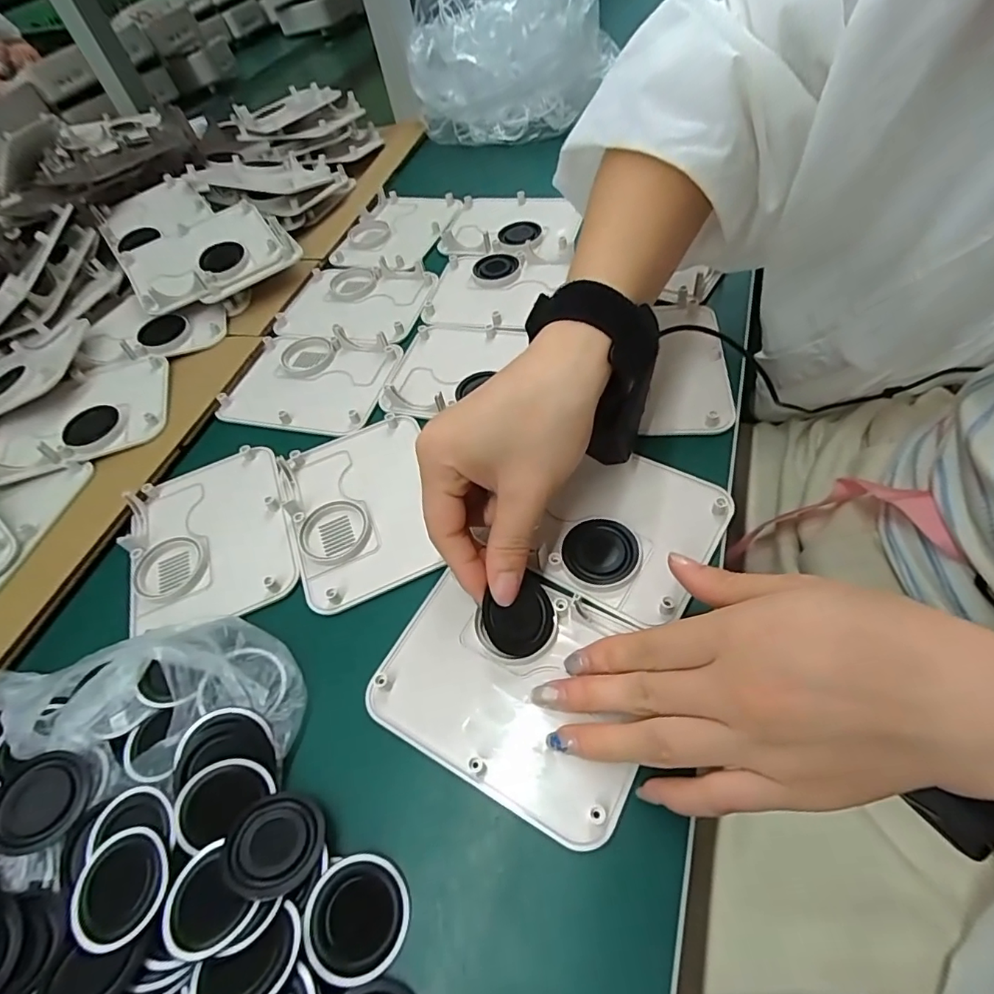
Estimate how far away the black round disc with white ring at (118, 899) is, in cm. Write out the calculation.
Endpoints: (159, 835), (79, 947)
Actual span ≈ 5.5 cm
Apparent span = √((159 − 79)² + (947 − 835)²) = 138 px
Focal length ≈ 530 px
Distance = focal length × actual span ÷ apparent span = 530 × 5.5 ÷ 138 = 21.1 cm
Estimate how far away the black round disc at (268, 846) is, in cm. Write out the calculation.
Endpoints: (276, 794), (276, 898)
Actual span ≈ 4.2 cm
Apparent span = 898 − 794 = 104 px
Distance = focal length × actual span ÷ apparent span = 530 × 4.2 ÷ 104 = 21.4 cm
